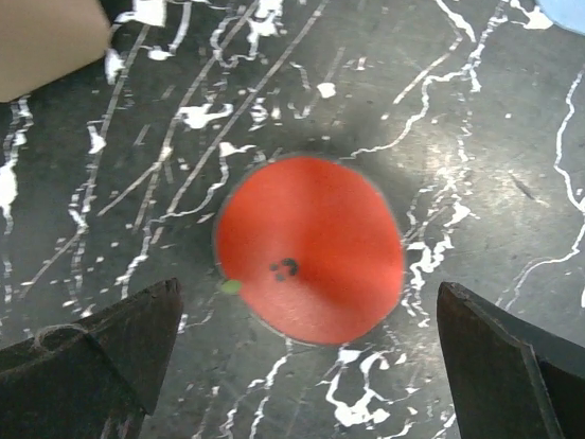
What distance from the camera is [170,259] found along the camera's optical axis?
213 mm

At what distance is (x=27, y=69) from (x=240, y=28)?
8.0 centimetres

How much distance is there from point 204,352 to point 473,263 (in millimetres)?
130

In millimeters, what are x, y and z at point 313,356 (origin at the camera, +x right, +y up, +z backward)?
(10, -64, -211)

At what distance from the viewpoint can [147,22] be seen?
0.647 ft

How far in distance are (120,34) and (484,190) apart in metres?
0.17

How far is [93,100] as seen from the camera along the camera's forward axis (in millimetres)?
206

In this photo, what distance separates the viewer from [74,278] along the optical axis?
8.68 inches

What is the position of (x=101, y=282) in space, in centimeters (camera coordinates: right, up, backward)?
(-8.8, -2.9, -21.9)

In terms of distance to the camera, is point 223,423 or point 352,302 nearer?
point 352,302

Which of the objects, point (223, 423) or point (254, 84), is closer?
point (254, 84)

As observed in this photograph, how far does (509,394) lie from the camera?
8.7cm

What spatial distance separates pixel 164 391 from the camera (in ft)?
0.73

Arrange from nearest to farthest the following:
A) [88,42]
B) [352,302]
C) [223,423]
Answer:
1. [88,42]
2. [352,302]
3. [223,423]

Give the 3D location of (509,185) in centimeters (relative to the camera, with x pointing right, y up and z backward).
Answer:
(9.1, 1.5, -18.7)

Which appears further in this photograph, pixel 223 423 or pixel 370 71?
pixel 223 423

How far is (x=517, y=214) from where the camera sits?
188 millimetres

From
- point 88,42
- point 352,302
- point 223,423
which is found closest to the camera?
point 88,42

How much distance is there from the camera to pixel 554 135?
0.595 ft

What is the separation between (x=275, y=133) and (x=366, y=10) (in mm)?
61

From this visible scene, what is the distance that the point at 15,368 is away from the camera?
0.08 meters

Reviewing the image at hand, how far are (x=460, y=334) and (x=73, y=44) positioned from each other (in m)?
0.17

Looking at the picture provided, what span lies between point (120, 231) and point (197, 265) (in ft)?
0.12
